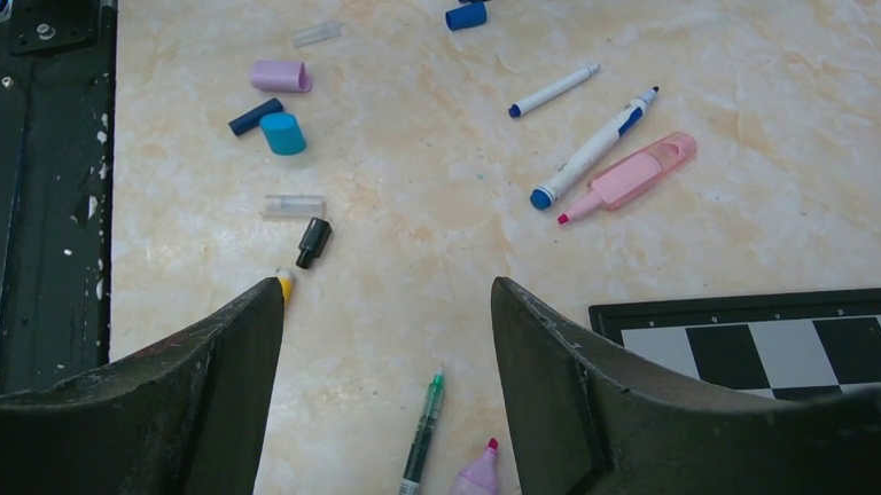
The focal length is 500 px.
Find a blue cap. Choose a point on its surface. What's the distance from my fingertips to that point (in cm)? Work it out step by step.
Where the fingertips would meet: at (387, 292), depth ≈ 14.9 cm
Blue cap: at (466, 16), depth ≈ 40.0 cm
Ahead = object depth − fingertip depth = 40.0 − 14.9 = 25.1 cm
Right of the fingertips ≈ 5.7 cm
Down from the fingertips ≈ -18.8 cm
Distance = √(ahead² + right² + down²) = √(25.1² + 5.7² + (-18.8)²) = 31.9 cm
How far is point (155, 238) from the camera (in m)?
0.338
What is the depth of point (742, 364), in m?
0.267
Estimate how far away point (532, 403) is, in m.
0.105
